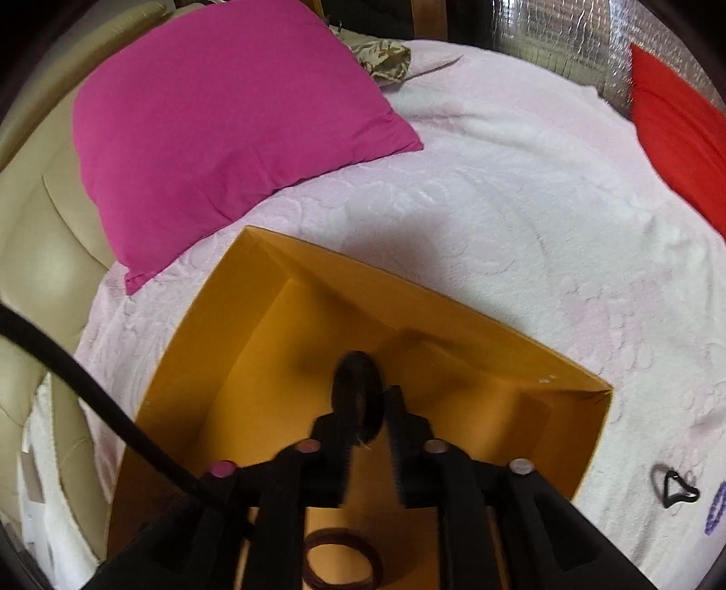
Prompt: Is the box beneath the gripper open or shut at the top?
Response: Open

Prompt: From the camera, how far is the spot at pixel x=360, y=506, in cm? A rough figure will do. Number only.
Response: 13

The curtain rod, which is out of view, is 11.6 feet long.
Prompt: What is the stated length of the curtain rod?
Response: 11.6 feet

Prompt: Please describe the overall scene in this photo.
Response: A dark gripper is positioned above an orange-yellow box that holds a dark ring-shaped item. The box sits on a pale, patterned cloth, with a magenta pillow behind it and a red cushion at the right edge. A cream padded surface is visible on the left, and small items lie on the cloth at the lower right.

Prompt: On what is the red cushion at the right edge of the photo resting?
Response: A pale, patterned cloth

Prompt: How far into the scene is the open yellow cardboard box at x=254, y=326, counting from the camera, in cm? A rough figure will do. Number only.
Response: 18

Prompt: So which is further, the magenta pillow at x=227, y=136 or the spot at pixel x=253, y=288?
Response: magenta pillow at x=227, y=136

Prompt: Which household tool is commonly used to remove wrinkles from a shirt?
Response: An iron

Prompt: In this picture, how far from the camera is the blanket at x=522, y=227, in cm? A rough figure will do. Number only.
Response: 20

